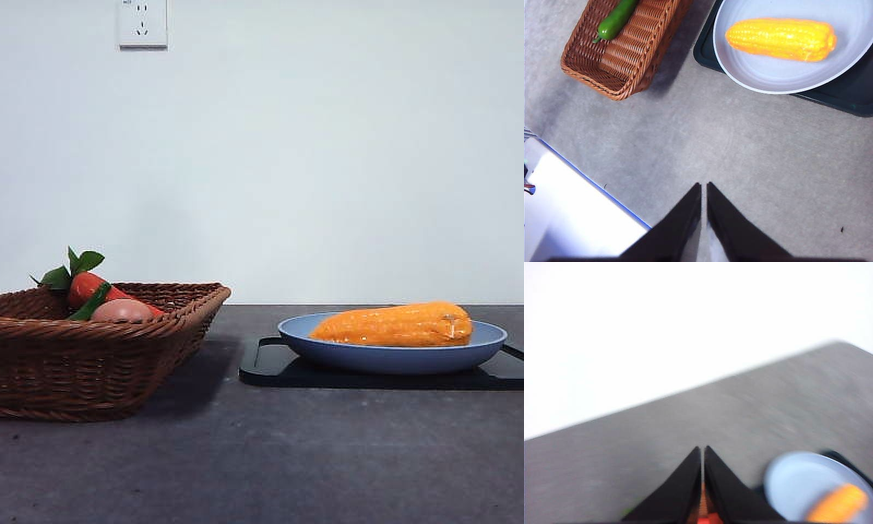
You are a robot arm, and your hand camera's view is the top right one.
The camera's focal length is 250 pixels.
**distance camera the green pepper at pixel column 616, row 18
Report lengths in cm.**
44 cm

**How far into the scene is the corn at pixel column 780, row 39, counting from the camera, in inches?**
11 in

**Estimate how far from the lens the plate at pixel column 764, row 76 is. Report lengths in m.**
0.33 m

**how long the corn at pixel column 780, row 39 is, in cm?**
14 cm

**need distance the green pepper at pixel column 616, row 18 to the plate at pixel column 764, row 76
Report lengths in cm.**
29 cm

